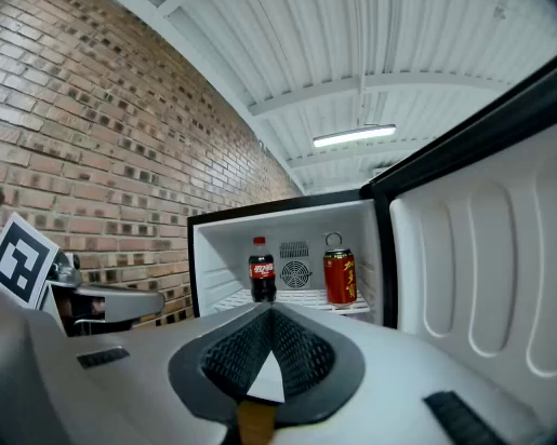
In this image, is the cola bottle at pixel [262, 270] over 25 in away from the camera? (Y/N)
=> N.
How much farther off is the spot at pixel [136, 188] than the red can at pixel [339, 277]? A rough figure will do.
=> About 10 in.
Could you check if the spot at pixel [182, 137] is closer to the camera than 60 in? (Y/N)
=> Y.
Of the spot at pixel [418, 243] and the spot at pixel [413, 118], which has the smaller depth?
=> The spot at pixel [418, 243].
